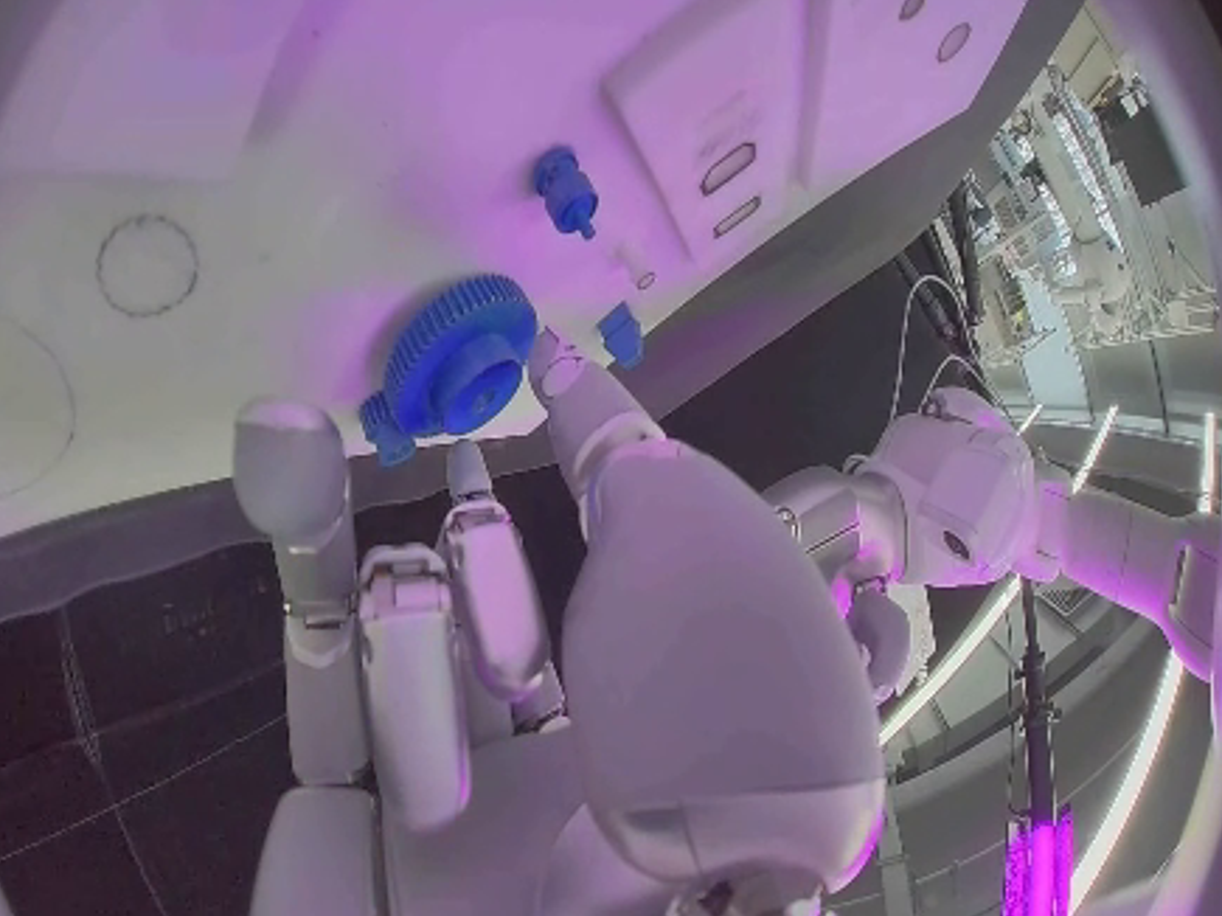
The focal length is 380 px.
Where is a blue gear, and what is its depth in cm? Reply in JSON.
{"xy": [462, 358], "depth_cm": 11.6}
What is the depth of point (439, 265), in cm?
10.0
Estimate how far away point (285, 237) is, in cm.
6.1
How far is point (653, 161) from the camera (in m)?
0.095
